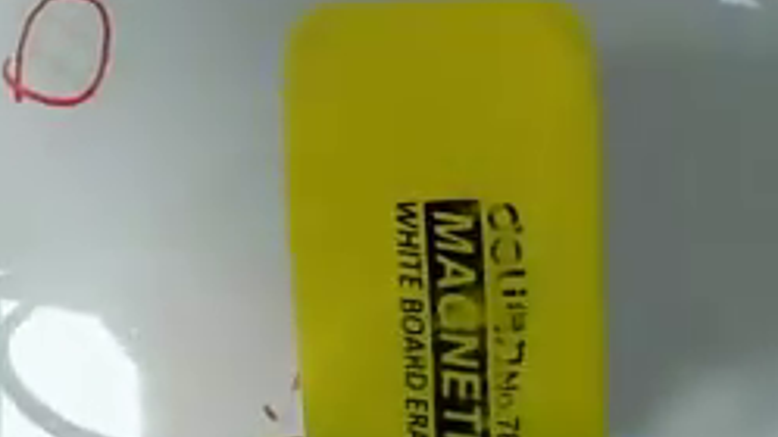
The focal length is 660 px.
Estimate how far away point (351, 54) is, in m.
0.094
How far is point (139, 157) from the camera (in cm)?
15.2
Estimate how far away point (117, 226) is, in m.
0.150
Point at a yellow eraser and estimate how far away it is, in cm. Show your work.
Position in the image: (445, 120)
Opposite edges: (297, 323), (600, 315)
Apparent size = sqrt((600 - 297)^2 + (323 - 315)^2) = 303 px
Actual size ≈ 4.4 cm
Distance from the camera = focal length * actual size / apparent size = 660 * 4.4 / 303 = 9.6 cm
